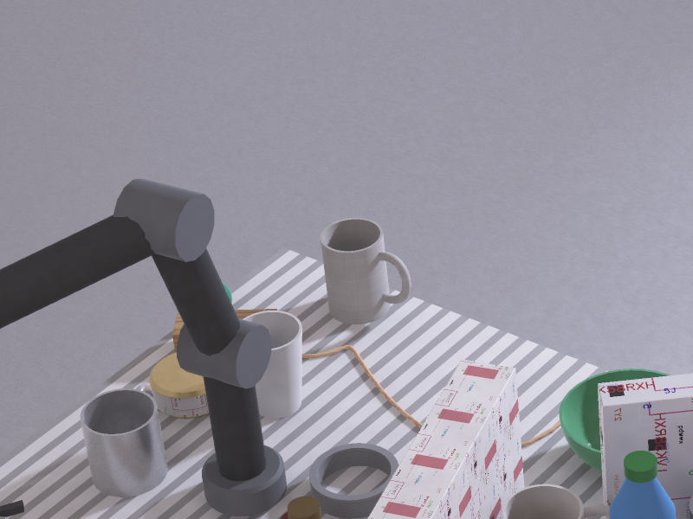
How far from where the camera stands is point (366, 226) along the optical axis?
277.9 centimetres

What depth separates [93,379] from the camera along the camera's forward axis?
3.957m

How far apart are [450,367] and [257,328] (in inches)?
13.30

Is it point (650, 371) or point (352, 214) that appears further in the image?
point (352, 214)

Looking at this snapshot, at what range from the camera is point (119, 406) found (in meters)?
2.594

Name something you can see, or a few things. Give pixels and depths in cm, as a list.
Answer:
- cup [282,364]: 260.4 cm
- mug [359,271]: 273.9 cm

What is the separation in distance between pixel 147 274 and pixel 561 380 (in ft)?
5.367

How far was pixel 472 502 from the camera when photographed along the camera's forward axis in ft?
7.557

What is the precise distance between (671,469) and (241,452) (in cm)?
43.4

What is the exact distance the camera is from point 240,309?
2.825 metres

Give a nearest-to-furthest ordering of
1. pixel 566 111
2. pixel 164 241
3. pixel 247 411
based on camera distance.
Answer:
pixel 164 241 → pixel 247 411 → pixel 566 111

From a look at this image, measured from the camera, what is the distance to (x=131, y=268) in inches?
165.73

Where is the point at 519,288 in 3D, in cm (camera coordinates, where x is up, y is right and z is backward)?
(-4.7, 28.1, -405.1)

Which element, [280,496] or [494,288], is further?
[494,288]

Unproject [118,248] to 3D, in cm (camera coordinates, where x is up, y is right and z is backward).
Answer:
(1.0, -20.9, -228.0)

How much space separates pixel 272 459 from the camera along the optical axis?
2.536 metres

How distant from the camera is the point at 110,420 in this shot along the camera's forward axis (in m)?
2.600

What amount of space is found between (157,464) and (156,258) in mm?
327
